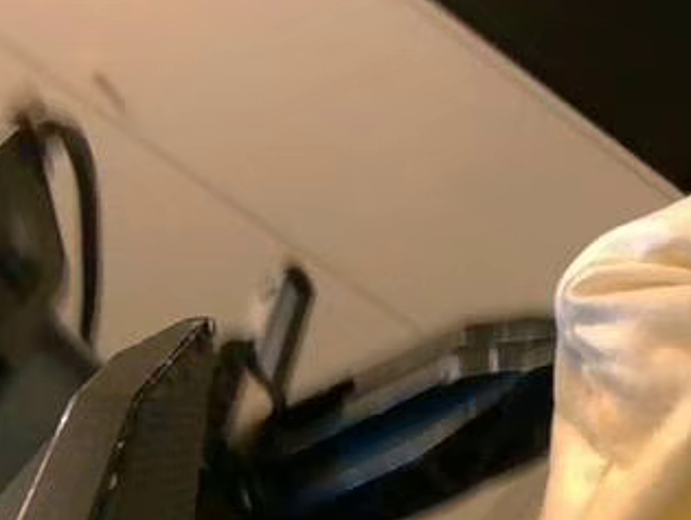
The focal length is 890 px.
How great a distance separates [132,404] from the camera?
8.6cm

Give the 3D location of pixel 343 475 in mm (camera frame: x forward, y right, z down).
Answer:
(159, 0, 38)

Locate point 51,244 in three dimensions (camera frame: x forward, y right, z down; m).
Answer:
(0.187, -0.060, -0.003)

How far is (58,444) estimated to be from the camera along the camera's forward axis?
8.2 cm

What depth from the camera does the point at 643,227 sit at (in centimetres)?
9.8

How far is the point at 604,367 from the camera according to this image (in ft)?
0.305

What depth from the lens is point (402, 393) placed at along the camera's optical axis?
6.20 inches

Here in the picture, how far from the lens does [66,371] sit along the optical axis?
0.611ft

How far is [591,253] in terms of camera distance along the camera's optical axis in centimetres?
10.0

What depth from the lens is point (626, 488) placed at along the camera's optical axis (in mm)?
88

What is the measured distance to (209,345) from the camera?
0.108 m

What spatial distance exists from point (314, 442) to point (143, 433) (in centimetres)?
8.3

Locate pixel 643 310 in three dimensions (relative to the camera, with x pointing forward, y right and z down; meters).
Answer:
(0.091, 0.031, 0.005)

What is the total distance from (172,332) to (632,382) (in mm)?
52

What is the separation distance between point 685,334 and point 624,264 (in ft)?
0.033
